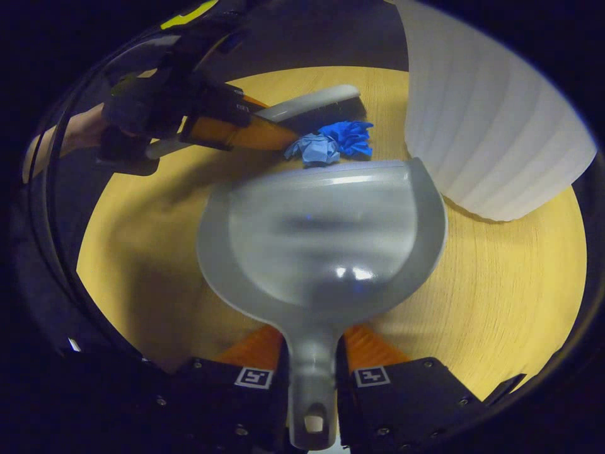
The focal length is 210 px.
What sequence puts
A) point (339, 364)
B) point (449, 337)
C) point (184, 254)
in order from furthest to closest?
1. point (184, 254)
2. point (449, 337)
3. point (339, 364)

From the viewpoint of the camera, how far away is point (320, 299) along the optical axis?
141mm

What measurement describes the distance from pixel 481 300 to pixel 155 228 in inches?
15.74

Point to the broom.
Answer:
[312, 106]

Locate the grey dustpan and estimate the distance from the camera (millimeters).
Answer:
(319,246), 157 millimeters

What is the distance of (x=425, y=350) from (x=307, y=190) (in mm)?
186

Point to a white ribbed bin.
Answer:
[489,126]

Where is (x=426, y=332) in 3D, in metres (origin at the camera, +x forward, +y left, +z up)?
(0.123, -0.100, -0.093)

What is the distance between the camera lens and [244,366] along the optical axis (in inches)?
2.65

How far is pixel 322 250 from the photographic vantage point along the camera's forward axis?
15.5cm

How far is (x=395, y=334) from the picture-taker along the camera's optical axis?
0.131 meters

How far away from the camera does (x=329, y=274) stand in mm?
147

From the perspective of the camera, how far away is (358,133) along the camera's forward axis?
196mm

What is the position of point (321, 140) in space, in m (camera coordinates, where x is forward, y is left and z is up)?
(0.197, -0.019, 0.102)

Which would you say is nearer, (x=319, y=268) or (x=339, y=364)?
(x=339, y=364)

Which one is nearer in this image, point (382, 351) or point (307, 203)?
point (382, 351)

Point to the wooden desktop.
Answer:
(508,297)

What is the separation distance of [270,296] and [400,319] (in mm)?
105

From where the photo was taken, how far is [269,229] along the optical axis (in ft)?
0.569

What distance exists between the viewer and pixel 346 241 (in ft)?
0.503

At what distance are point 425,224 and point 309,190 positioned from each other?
0.100m
